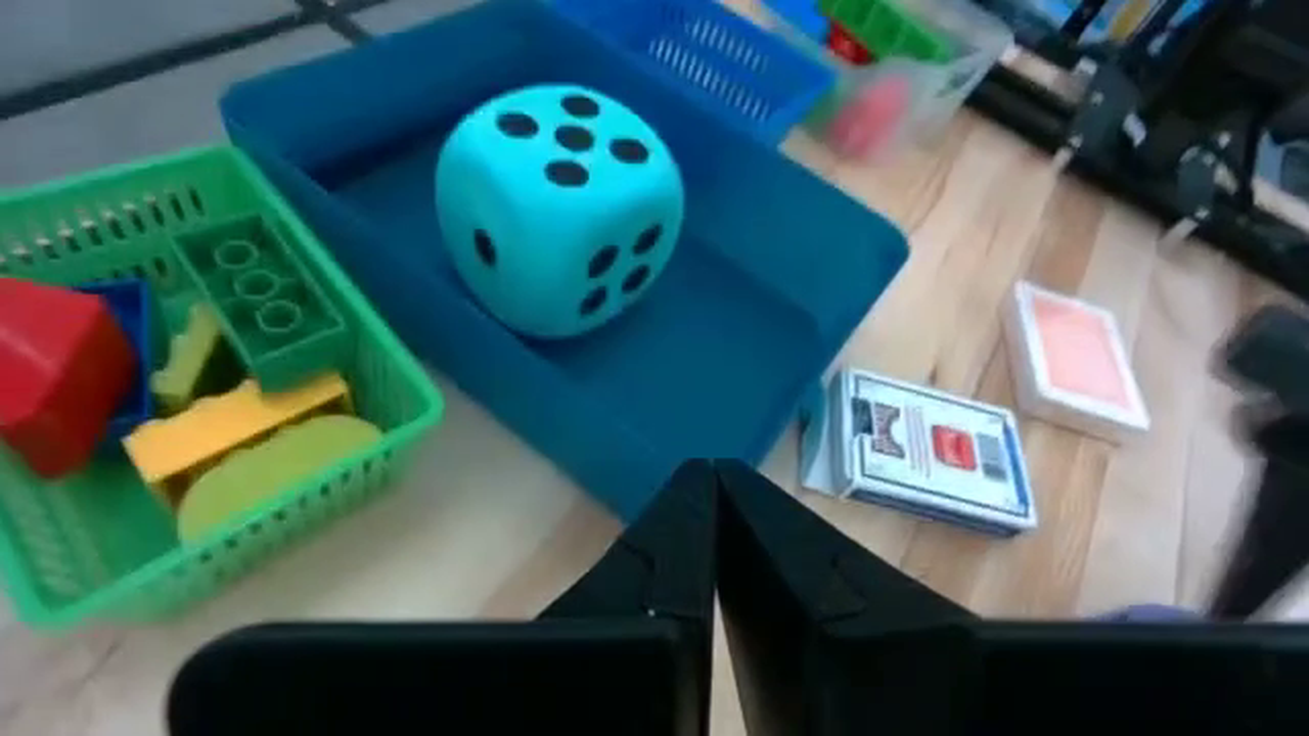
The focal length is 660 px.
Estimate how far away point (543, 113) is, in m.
0.26
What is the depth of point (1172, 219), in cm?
52.2
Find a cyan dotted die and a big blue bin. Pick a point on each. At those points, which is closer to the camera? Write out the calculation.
Cyan dotted die: pixel (557, 205), depth ≈ 24.4 cm
Big blue bin: pixel (675, 440), depth ≈ 29.7 cm
Depths: 24.4 < 29.7
Answer: cyan dotted die
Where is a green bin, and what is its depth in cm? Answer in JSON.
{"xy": [226, 430], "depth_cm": 21.4}
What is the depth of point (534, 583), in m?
0.24
